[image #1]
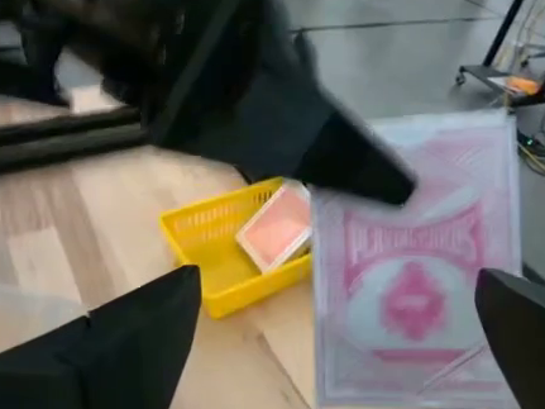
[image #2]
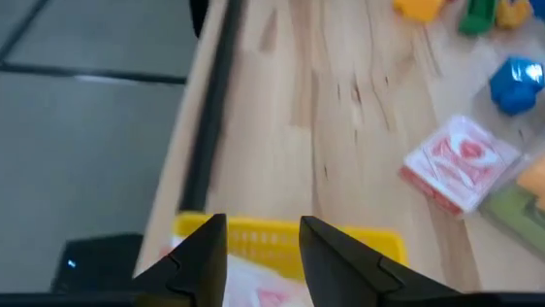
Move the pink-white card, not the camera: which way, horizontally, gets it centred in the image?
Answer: Left
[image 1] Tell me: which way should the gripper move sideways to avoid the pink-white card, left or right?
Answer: Left
